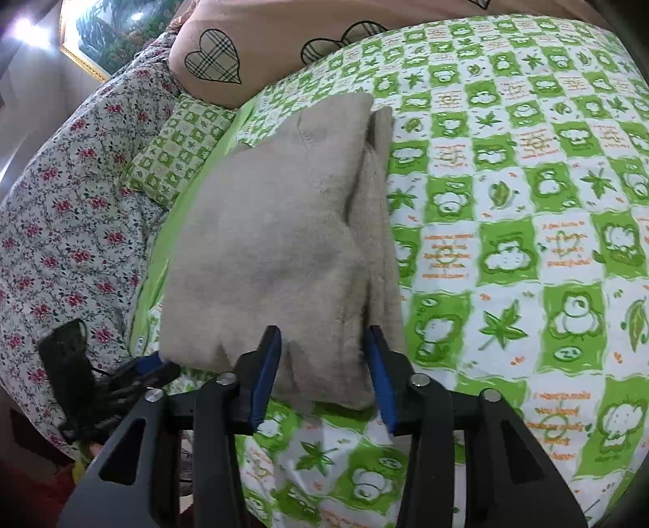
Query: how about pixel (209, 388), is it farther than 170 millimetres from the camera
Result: No
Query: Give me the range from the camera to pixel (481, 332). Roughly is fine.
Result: About 110 millimetres from the camera.
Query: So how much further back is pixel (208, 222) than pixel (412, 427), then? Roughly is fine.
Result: By about 137 millimetres.
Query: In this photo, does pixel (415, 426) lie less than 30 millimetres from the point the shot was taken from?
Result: No
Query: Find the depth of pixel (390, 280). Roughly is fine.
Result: It's 134 millimetres away.
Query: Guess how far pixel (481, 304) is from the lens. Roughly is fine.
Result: 117 millimetres, roughly.
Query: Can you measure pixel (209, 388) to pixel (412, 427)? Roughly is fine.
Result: Straight line: 67 millimetres.
